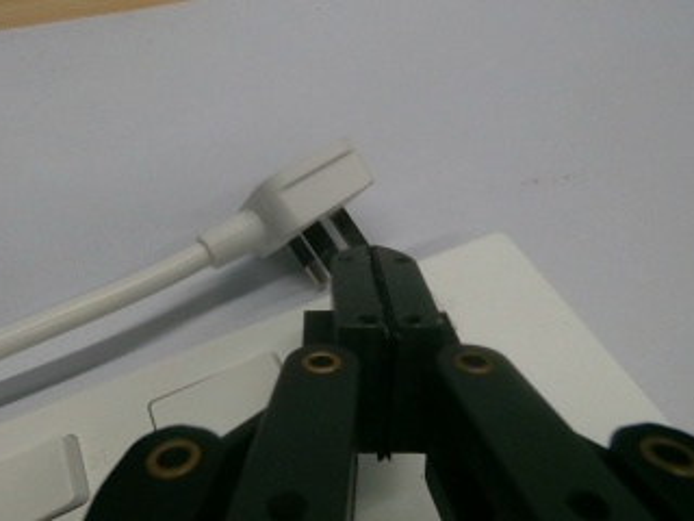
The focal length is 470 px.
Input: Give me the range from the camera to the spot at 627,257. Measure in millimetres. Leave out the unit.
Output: 178
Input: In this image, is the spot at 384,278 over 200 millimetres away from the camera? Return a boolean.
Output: False
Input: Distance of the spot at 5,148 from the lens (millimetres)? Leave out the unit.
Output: 165
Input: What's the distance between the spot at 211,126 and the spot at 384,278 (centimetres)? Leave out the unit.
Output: 12.6
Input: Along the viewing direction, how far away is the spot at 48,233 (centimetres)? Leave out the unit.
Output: 14.7
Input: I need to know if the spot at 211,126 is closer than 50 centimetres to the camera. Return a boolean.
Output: True
